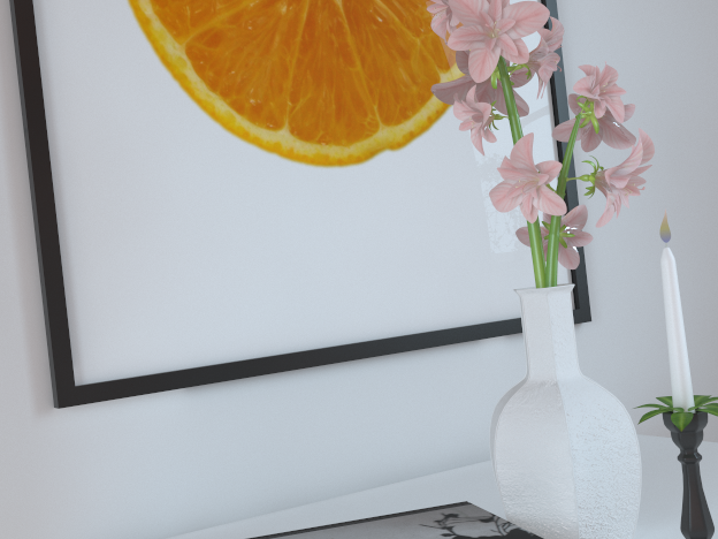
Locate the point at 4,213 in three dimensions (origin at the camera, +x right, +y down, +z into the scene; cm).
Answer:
(-38, -6, 108)

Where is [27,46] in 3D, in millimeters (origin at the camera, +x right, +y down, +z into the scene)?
(-360, -242, 1089)

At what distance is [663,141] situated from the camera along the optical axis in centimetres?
165

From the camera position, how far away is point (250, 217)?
123 centimetres

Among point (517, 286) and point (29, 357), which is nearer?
point (29, 357)

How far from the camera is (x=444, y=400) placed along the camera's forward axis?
139 centimetres

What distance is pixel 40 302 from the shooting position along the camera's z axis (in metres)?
1.10

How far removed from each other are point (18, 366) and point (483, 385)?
2.11 feet

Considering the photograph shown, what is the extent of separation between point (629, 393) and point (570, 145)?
0.72m

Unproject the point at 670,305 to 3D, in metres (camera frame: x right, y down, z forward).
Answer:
(0.25, 0.03, 0.83)

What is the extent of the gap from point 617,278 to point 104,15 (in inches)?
34.0

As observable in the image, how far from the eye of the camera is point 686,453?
834mm

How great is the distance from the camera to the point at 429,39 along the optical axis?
1.40 meters

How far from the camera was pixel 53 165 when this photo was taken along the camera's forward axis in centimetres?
110

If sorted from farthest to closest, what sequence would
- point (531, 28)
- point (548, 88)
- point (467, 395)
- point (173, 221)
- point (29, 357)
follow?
point (548, 88) → point (467, 395) → point (173, 221) → point (29, 357) → point (531, 28)

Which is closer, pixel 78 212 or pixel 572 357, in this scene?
pixel 572 357

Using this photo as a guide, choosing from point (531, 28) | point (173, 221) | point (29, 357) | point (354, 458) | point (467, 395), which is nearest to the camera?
point (531, 28)

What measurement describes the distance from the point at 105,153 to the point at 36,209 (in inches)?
4.1

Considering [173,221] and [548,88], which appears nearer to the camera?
[173,221]

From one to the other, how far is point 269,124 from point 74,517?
0.52 m

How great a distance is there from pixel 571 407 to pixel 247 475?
46cm

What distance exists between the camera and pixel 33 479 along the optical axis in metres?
1.08

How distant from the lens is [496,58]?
3.12 ft
